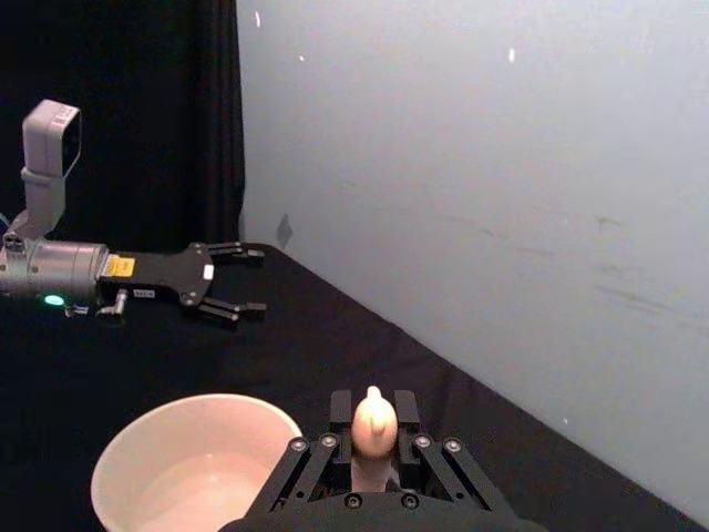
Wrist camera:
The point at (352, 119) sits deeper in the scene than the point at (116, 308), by 11.3 inches.
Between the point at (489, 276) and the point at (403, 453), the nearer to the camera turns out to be the point at (403, 453).
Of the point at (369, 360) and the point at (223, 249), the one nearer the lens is the point at (223, 249).
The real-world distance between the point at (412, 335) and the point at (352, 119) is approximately 13.2 inches.
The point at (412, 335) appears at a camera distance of 24.2 inches.
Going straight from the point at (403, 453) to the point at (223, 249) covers 14.3 inches.
